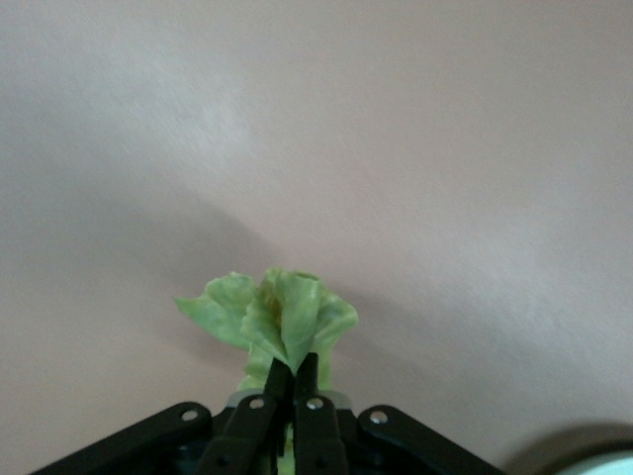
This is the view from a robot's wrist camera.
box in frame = False
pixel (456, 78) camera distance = 0.241 m
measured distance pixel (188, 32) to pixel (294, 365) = 0.211 m
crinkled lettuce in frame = True
